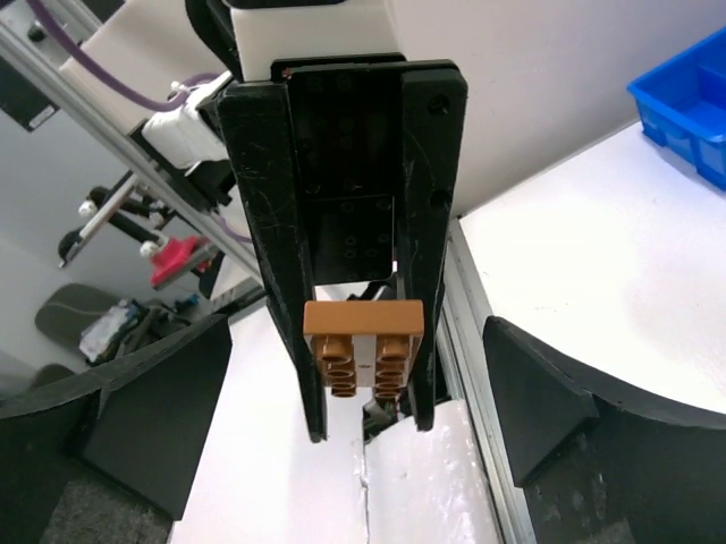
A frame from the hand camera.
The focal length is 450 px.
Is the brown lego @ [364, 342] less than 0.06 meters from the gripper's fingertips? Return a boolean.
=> true
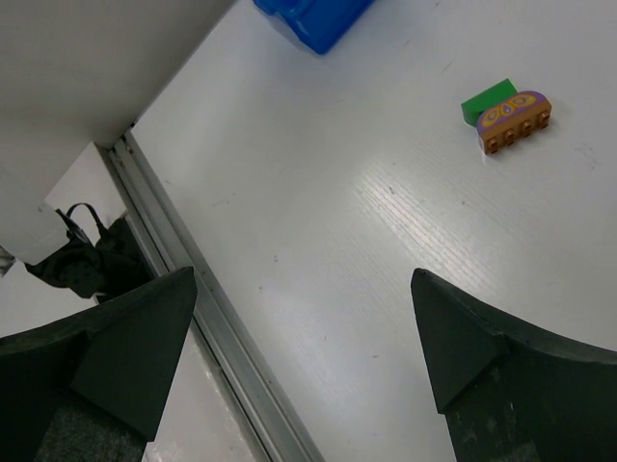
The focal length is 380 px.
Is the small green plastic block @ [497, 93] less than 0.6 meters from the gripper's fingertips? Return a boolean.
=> true
